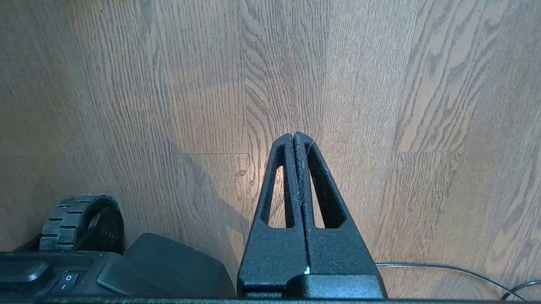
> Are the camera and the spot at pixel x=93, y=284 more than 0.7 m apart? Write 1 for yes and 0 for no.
0
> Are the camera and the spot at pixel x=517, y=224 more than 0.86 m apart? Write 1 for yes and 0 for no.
0
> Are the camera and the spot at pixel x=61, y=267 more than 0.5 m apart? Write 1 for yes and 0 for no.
0
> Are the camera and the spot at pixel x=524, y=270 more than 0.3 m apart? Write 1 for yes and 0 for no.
1
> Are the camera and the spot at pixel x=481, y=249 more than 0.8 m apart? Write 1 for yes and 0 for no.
0
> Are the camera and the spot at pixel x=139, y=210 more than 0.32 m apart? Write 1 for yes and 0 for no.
1
